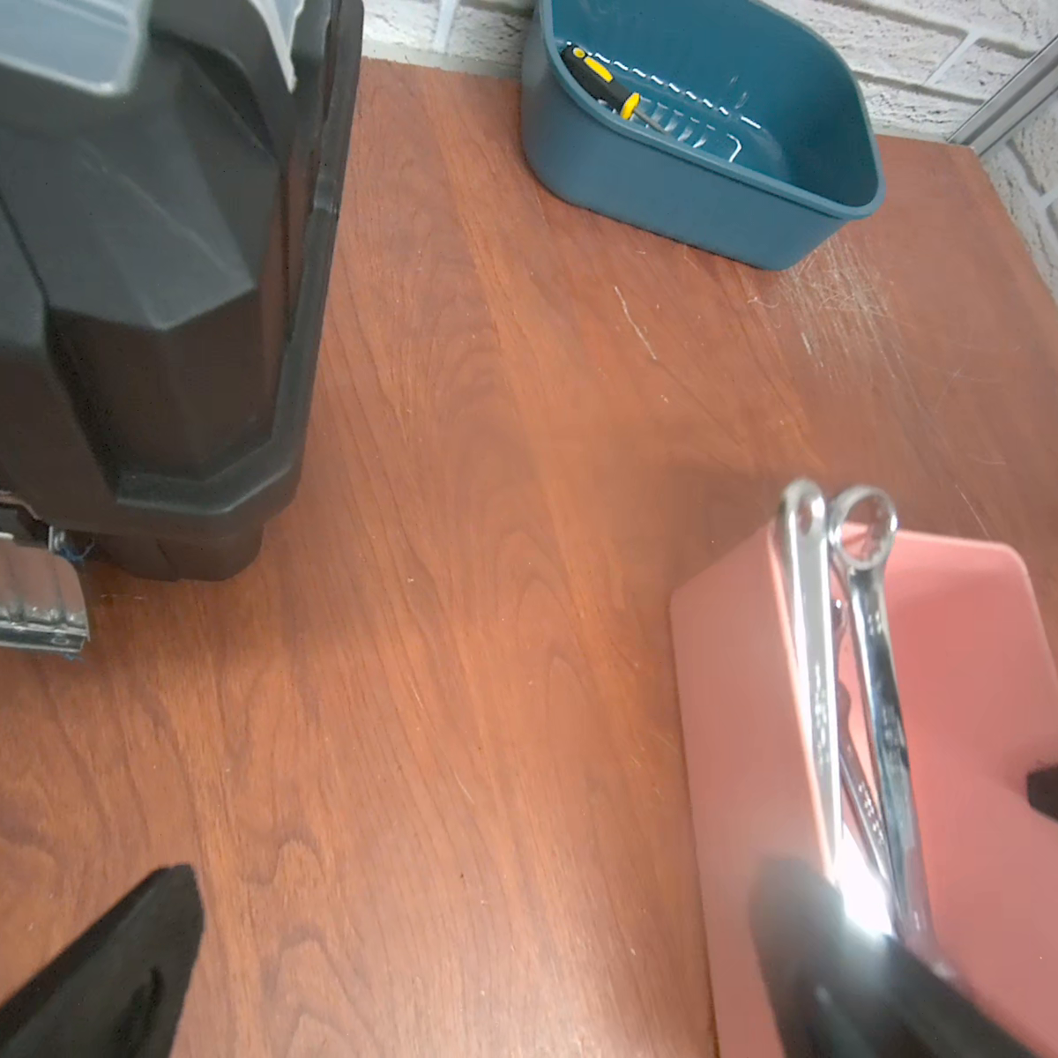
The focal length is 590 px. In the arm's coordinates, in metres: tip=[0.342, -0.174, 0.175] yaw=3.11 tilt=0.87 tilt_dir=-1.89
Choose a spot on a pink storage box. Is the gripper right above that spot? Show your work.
Pink storage box: at (1026, 897)
Spot straight below the gripper: (360, 812)
Offset right in the image ~ 0.291 m
Offset up in the image ~ -0.039 m
Image right, in the arm's axes = (cos(yaw), sin(yaw)) = (cos(3.11), sin(3.11)) = (-1.000, 0.032)
Image up, in the arm's axes = (-sin(yaw), cos(yaw)) = (-0.032, -1.000)
Move = offset right * image right + offset up * image up = 0.291 * (-1.000, 0.032) + (-0.039) * (-0.032, -1.000) = (-0.290, 0.048) m
Target = tip + move = (0.342, -0.174) + (-0.290, 0.048) = (0.052, -0.126) m
Length of the move = sqrt((-0.290)**2 + 0.048**2) = 0.294 m
Lined up (within 0.02 m)? 0.294 >= 0.02, so no
